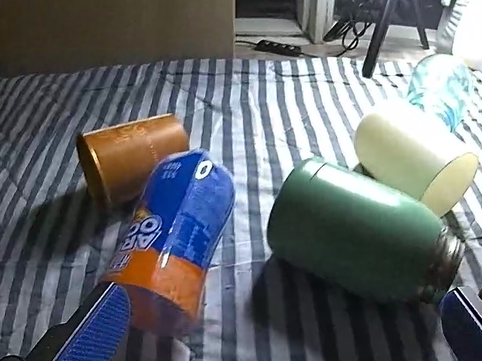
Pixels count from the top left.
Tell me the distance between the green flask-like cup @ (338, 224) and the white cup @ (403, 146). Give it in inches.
4.2

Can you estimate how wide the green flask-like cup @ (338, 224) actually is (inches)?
2.8

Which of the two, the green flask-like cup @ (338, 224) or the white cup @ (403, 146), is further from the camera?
white cup

